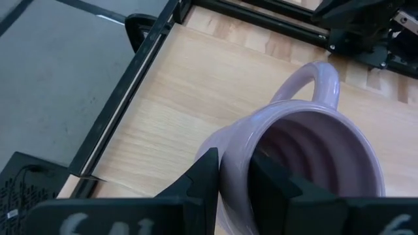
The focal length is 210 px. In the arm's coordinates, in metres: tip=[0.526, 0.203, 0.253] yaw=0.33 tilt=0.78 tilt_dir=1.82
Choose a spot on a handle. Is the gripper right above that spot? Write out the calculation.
Handle: pixel (323, 81)
Where the gripper would land: (230, 156)
Error right in the image ≈ 0.052 m
Error up in the image ≈ 0.039 m
Image right, in the arm's axes = (cos(yaw), sin(yaw)) = (cos(0.33), sin(0.33)) = (0.946, 0.324)
Image up, in the arm's axes = (-sin(yaw), cos(yaw)) = (-0.324, 0.946)
Move = error right × image right + error up × image up = 0.052 × (0.946, 0.324) + 0.039 × (-0.324, 0.946) = (0.037, 0.054) m
Goal = tip + move = (0.526, 0.203) + (0.037, 0.054) = (0.563, 0.257) m
Distance to move = √(0.037² + 0.054²) = 0.065 m
Lined up (within 0.02 m)? 0.065 ≥ 0.02, so no
